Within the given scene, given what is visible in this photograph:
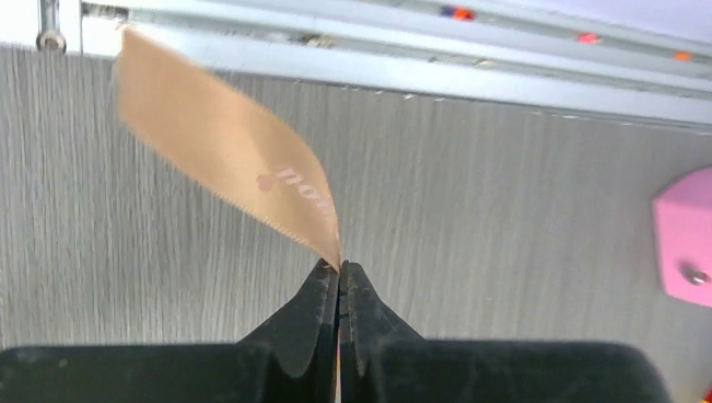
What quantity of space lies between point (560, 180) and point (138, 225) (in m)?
0.306

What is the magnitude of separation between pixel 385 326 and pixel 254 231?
0.671 ft

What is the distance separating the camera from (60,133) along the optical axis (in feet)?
0.781

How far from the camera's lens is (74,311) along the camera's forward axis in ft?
0.825

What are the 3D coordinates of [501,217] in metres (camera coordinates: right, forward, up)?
(0.109, 0.357, -0.012)

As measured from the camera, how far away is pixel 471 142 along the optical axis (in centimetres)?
33.7

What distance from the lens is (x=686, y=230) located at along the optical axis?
0.402 meters

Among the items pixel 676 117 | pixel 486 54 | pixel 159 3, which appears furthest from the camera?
pixel 676 117

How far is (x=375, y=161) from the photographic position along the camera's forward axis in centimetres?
31.0

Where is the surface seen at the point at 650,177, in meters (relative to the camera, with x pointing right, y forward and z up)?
(0.256, 0.415, 0.020)

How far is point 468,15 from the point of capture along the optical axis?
0.327m

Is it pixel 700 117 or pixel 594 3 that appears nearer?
pixel 594 3

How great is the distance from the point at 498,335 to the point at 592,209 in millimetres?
131

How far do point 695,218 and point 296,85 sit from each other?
13.49 inches

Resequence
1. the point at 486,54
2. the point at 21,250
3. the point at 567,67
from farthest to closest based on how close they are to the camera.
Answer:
the point at 567,67, the point at 486,54, the point at 21,250

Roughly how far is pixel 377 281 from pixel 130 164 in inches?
6.72

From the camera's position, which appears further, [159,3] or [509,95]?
[509,95]

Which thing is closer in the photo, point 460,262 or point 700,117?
point 460,262

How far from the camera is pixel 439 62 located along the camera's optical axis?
323mm

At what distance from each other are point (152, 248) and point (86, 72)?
9.8 cm

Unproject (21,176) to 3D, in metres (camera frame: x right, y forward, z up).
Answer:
(-0.170, 0.234, 0.012)

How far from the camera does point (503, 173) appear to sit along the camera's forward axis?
1.154 ft

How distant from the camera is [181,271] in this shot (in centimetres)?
27.1
